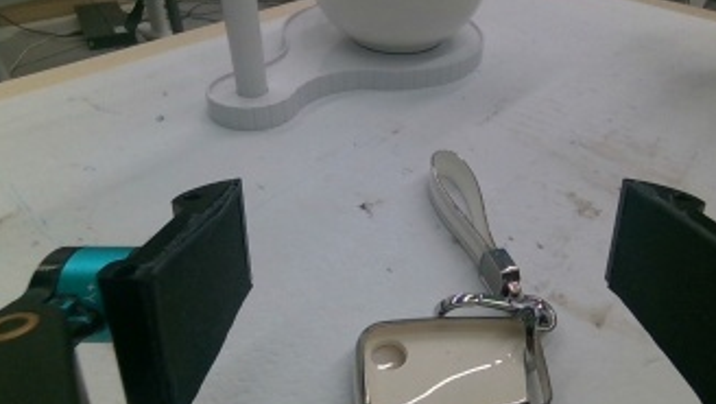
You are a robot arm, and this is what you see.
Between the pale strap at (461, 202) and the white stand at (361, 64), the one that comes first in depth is the pale strap.
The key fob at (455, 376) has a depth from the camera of 16.0 cm.
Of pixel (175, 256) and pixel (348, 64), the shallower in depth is pixel (175, 256).
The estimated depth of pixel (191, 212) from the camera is 8.9 cm.
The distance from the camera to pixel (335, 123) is 31.0 cm.
